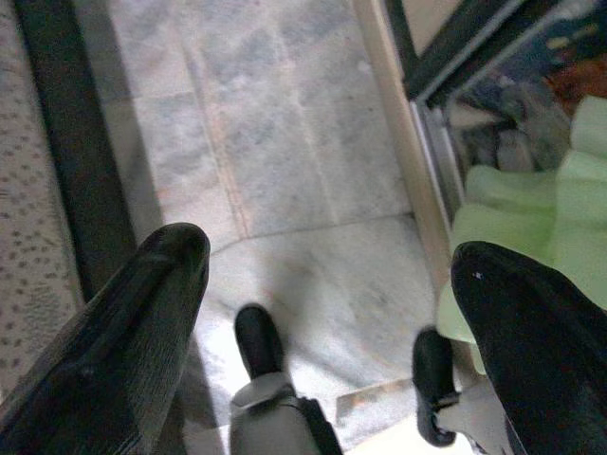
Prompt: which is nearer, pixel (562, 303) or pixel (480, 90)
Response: Pixel (562, 303).

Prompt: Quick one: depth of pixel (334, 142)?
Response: It's about 0.671 m away.

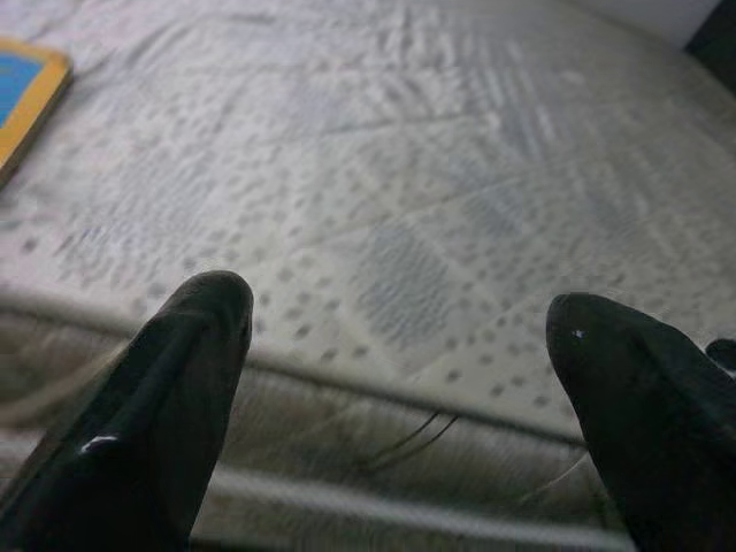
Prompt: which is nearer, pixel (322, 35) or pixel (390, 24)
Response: Pixel (322, 35).

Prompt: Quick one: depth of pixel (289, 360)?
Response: It's about 0.224 m away.

